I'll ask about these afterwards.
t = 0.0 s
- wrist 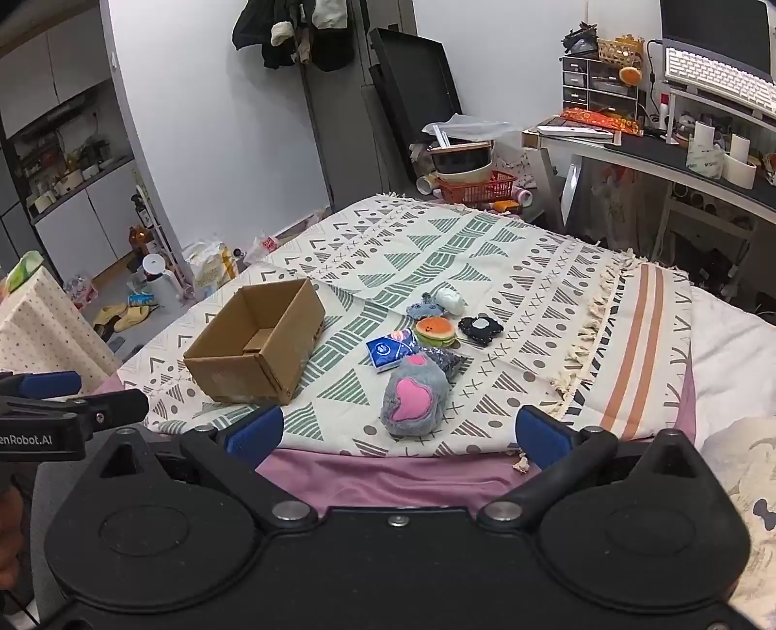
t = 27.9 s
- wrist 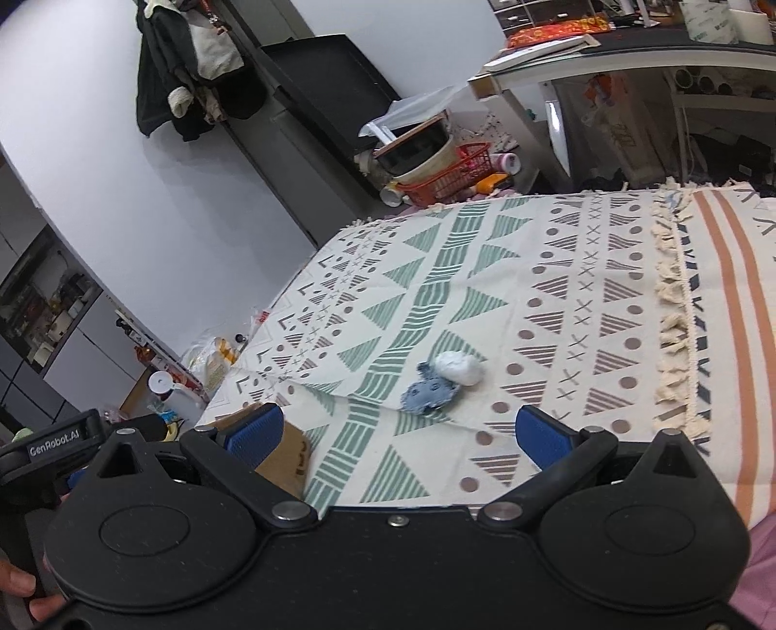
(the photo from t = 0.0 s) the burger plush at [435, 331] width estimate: 6.0cm
